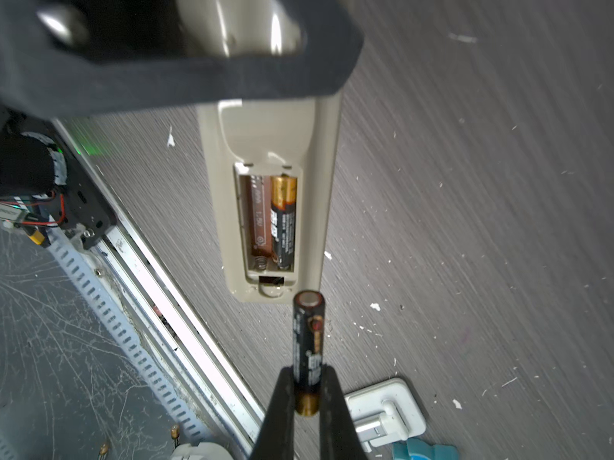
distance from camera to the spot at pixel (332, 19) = 0.062m
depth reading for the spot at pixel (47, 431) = 0.414m
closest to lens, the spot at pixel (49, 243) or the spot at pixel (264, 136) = the spot at pixel (264, 136)
